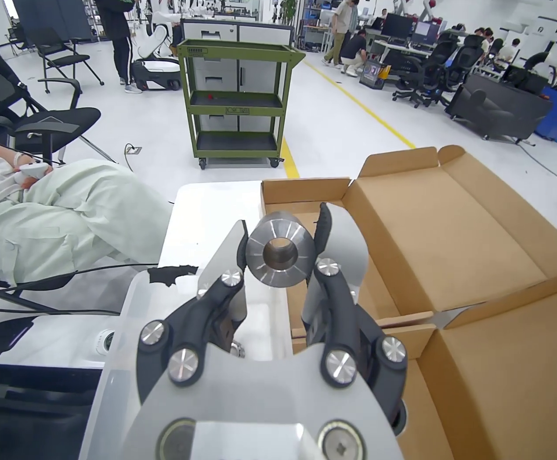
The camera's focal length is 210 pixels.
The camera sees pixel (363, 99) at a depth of 3.022 meters.
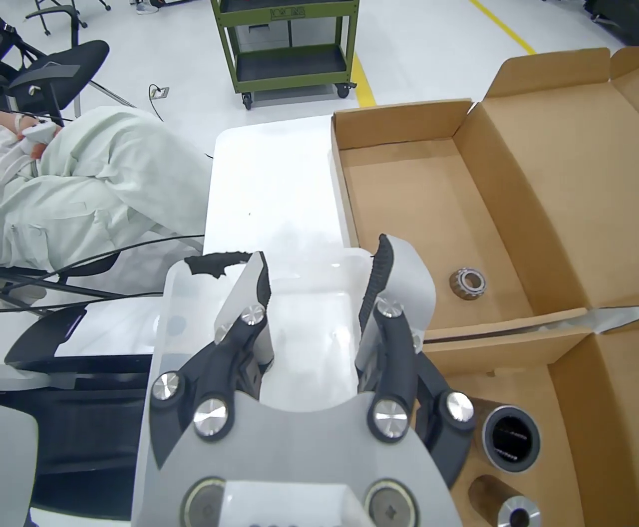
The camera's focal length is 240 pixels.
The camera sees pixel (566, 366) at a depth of 0.222 meters.
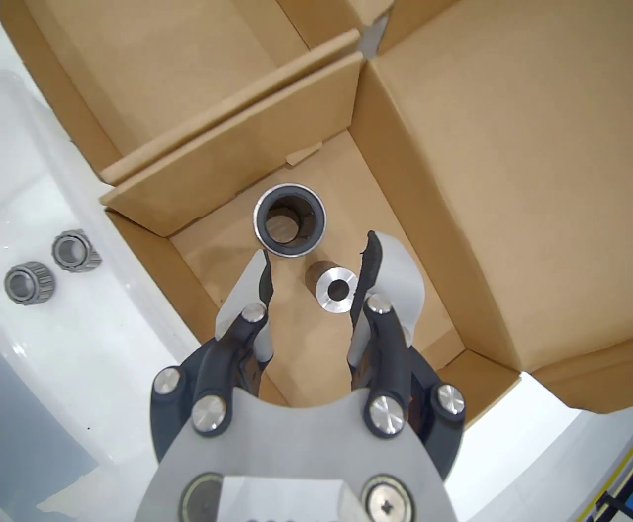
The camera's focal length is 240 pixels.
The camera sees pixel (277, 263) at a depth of 0.232 meters.
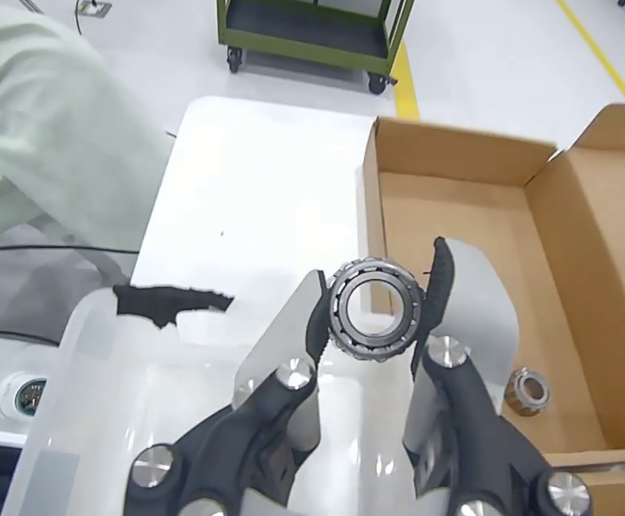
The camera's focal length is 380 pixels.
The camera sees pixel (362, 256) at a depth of 0.366 meters.
